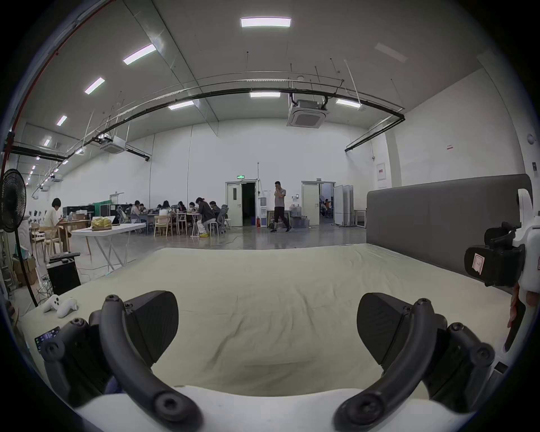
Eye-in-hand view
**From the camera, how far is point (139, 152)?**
6.06 metres.

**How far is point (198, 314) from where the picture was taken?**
0.45 metres.

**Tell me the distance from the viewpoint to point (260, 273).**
0.83 metres.

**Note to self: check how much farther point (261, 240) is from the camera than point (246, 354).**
4.12 metres.

